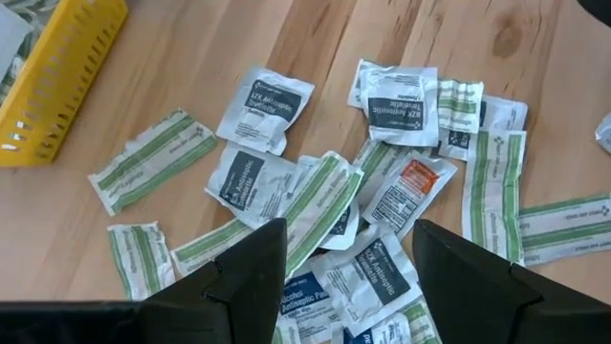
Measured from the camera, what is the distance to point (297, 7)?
247mm

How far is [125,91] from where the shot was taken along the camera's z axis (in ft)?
0.798

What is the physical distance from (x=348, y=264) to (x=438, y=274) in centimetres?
12.5

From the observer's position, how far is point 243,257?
3.03 inches

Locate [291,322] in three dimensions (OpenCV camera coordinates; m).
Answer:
(-0.008, 0.091, 0.203)

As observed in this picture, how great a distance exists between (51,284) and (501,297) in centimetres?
26.1

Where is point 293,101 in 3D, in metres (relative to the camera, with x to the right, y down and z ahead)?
(-0.007, -0.047, 0.230)

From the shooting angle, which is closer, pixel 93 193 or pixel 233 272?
pixel 233 272

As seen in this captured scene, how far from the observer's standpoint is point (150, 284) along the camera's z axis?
21.7cm

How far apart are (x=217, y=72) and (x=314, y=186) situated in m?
0.107

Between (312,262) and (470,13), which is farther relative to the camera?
(470,13)

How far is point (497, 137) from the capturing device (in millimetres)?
215

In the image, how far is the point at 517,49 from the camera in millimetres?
230

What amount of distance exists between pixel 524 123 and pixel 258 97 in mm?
180

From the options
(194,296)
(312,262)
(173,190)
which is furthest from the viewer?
(173,190)

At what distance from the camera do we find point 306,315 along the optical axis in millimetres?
204

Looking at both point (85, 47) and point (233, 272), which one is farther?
point (85, 47)

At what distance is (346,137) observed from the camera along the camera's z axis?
0.228m

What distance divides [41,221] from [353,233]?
206 mm

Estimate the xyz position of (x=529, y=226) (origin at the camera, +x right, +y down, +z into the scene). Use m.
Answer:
(0.142, 0.034, 0.206)

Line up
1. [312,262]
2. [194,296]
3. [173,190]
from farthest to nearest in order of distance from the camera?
1. [173,190]
2. [312,262]
3. [194,296]

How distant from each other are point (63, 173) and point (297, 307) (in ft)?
0.595

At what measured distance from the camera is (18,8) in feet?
0.713
